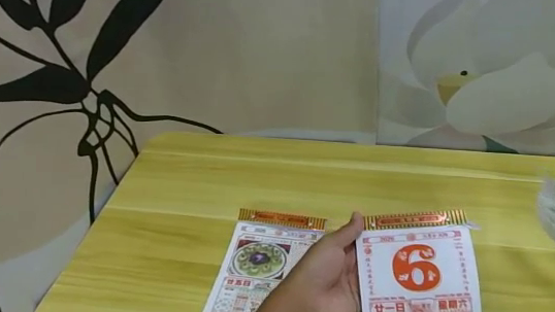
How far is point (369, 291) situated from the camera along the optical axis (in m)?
0.522

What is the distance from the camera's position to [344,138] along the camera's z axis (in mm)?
827

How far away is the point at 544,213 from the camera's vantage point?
0.555 meters

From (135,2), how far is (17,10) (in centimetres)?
16.7

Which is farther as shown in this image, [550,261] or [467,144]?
[467,144]

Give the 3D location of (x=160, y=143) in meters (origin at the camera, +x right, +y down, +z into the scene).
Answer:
(-0.199, -0.025, 0.864)

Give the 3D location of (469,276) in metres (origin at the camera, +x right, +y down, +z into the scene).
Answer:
(0.200, 0.139, 0.518)

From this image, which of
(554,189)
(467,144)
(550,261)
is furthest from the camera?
(467,144)

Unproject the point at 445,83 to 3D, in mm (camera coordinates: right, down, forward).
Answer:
(246, -118, 699)

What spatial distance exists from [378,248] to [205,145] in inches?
16.12

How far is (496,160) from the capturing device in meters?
0.741

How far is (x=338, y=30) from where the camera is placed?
25.73 inches

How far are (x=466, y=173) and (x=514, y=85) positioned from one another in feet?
0.517

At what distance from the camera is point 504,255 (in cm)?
63.4

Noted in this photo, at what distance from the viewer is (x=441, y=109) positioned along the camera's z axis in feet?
2.419

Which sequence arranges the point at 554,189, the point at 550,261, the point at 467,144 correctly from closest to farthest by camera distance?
the point at 554,189
the point at 550,261
the point at 467,144

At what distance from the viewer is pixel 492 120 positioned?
74.0 centimetres

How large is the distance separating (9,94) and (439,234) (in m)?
0.501

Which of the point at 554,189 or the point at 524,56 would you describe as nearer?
the point at 554,189

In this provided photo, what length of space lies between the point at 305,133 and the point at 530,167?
13.84 inches

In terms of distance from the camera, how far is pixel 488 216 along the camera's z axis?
68.7 cm

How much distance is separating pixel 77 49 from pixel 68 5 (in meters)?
0.068
